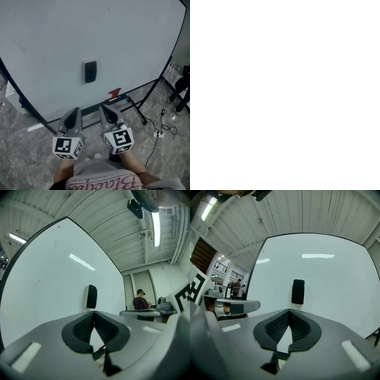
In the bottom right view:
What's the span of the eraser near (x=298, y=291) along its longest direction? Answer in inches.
About 4.2 in
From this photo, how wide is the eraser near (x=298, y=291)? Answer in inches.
About 2.0 in
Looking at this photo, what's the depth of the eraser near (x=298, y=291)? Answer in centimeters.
About 23.9 cm
